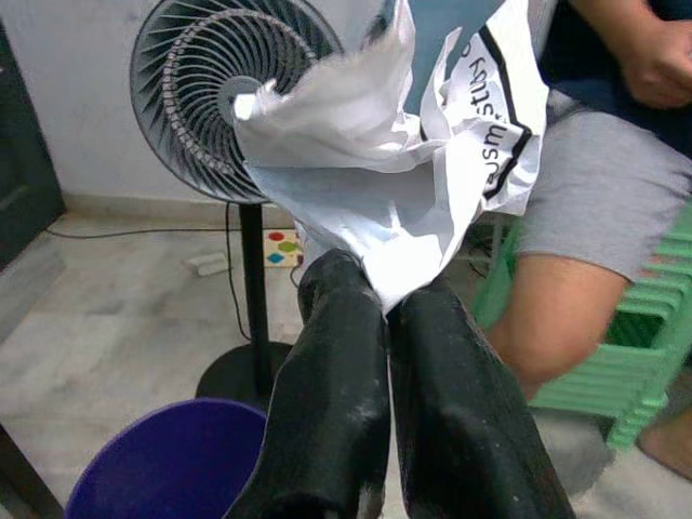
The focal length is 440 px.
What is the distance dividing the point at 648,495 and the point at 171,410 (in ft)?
2.979

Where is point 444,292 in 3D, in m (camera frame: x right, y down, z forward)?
(0.017, 0.006, 0.077)

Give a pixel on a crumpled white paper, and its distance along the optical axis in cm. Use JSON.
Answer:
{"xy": [389, 162], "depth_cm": 9.2}

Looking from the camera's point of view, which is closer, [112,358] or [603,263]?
[603,263]

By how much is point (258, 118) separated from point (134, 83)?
495 millimetres

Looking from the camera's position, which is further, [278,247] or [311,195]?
[278,247]

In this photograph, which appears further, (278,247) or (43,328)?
(278,247)

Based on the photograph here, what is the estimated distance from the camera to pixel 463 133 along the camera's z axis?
0.333 ft

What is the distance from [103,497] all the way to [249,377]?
1.357ft

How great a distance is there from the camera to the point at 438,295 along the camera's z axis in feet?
0.247

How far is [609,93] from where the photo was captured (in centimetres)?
58.2

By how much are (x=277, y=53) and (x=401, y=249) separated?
1.615 ft

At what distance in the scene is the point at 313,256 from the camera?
110 mm

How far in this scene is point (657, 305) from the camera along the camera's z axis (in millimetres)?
720

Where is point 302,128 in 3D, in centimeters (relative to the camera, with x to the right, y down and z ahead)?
(-0.8, -2.5, 8.6)

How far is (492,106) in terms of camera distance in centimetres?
10.4

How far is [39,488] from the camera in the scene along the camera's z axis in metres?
0.698

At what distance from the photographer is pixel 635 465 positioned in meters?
0.911
